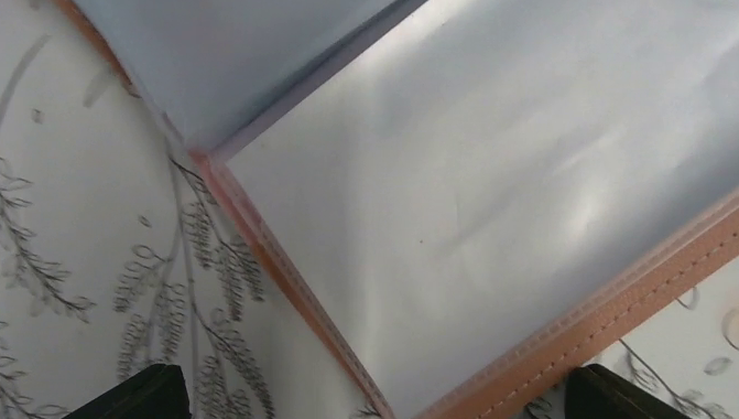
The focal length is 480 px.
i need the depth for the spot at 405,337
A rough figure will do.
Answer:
~88 mm
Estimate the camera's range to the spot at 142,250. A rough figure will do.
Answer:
~104 mm
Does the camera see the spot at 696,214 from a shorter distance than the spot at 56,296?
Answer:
yes
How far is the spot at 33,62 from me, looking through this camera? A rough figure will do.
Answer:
~105 mm
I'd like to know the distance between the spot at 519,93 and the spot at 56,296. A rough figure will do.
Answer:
~108 mm
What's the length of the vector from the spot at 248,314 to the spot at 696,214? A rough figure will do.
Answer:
~89 mm
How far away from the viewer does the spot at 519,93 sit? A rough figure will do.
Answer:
~87 mm
